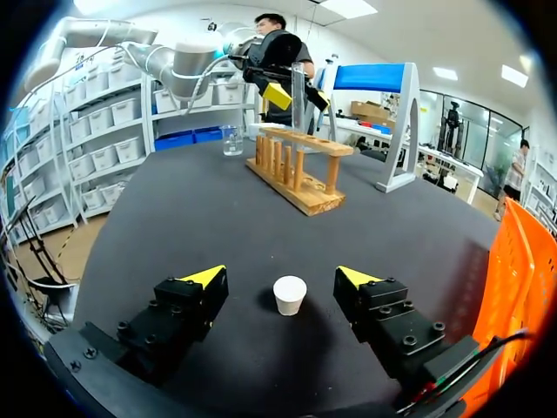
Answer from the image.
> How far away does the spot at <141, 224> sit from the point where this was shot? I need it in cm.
It's 20.1 cm away.
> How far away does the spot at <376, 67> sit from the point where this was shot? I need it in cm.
It's 28.3 cm away.
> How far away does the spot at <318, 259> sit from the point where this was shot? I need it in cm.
It's 16.8 cm away.
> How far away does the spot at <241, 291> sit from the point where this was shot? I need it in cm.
It's 13.4 cm away.
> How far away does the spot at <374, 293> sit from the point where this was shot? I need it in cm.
It's 6.3 cm away.
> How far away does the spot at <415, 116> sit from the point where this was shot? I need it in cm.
It's 28.2 cm away.
